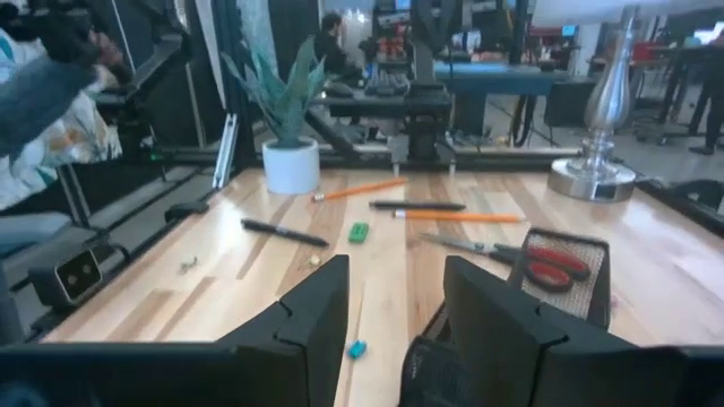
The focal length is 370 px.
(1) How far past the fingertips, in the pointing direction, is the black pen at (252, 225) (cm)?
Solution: Approximately 36.7 centimeters
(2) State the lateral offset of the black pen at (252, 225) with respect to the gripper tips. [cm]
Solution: Left 16.3 centimeters
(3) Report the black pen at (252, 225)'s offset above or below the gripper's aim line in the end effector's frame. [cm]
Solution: Down 14.7 centimeters
